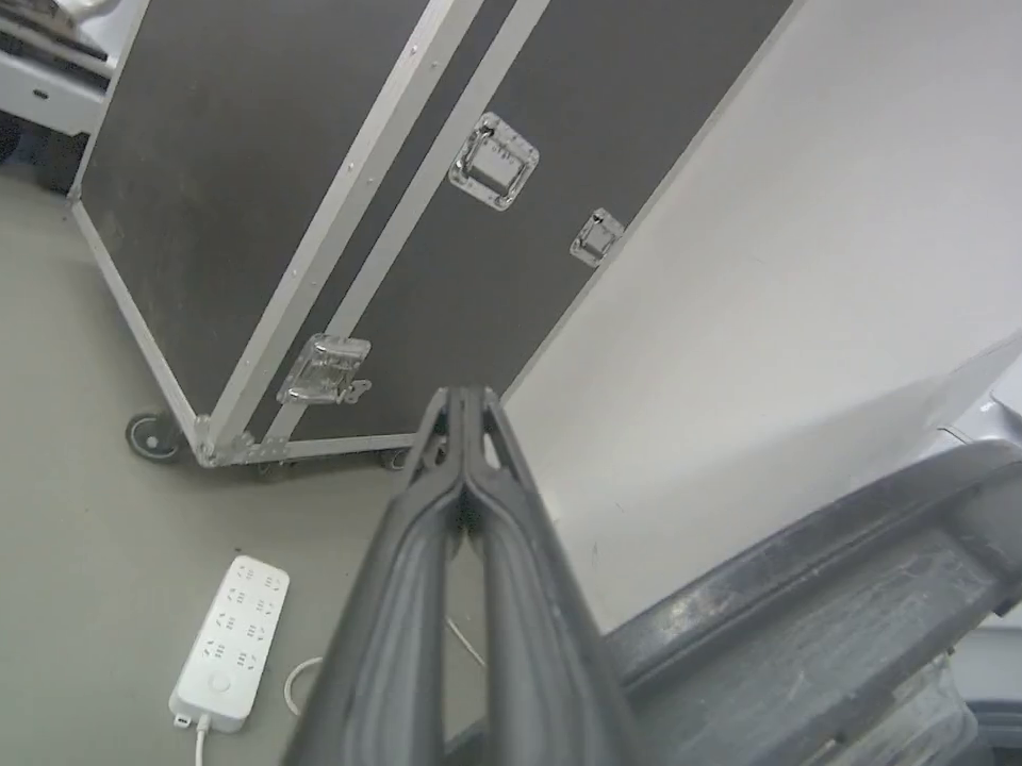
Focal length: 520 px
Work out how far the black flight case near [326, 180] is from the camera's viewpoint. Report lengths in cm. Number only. 63.6
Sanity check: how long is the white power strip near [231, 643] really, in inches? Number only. 9.2
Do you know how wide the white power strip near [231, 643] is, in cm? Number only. 9.4
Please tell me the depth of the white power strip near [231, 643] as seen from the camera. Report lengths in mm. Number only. 694
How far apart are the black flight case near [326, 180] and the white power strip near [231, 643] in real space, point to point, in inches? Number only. 24.6
